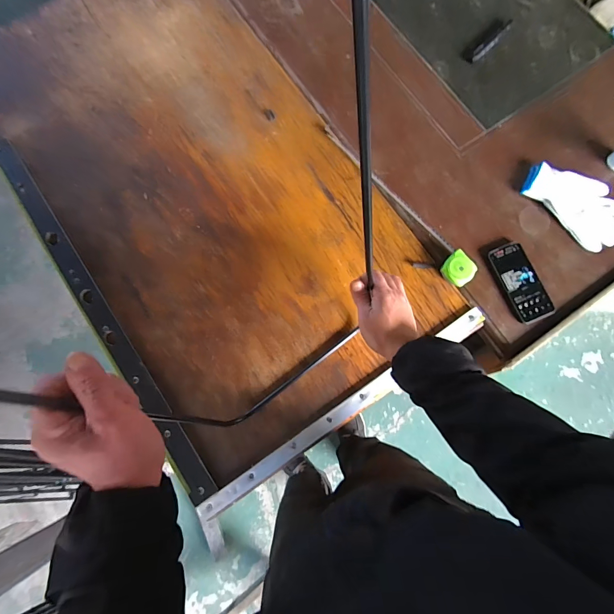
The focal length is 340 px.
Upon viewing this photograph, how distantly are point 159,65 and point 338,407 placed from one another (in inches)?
33.93

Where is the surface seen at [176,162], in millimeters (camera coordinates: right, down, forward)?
(-285, -314, 744)

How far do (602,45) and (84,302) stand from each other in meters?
1.303

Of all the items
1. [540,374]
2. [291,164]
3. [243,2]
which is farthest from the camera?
[540,374]

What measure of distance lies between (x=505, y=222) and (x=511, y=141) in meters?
0.200

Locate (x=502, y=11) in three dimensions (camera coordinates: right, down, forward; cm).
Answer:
(46.6, -70.2, 81.0)

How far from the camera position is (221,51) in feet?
2.585

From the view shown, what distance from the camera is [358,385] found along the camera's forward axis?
63.8 centimetres

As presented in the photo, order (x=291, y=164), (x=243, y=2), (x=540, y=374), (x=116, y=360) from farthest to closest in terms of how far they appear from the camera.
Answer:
1. (x=540, y=374)
2. (x=243, y=2)
3. (x=291, y=164)
4. (x=116, y=360)

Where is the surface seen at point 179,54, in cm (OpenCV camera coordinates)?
(-29.2, -58.0, 79.2)

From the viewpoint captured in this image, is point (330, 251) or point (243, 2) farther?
point (243, 2)

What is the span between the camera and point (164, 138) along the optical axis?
75.9 centimetres

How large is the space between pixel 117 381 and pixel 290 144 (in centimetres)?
61.8

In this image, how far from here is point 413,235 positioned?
2.288 feet

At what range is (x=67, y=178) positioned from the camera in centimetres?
73.3

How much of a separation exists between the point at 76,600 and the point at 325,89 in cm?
91.5

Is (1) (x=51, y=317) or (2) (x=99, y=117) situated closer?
(2) (x=99, y=117)

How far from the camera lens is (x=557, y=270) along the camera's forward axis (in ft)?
2.216

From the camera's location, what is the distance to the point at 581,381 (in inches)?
53.52

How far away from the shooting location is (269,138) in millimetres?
748

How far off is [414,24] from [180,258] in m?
0.786

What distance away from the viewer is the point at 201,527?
4.129ft

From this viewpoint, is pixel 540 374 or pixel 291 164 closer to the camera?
pixel 291 164
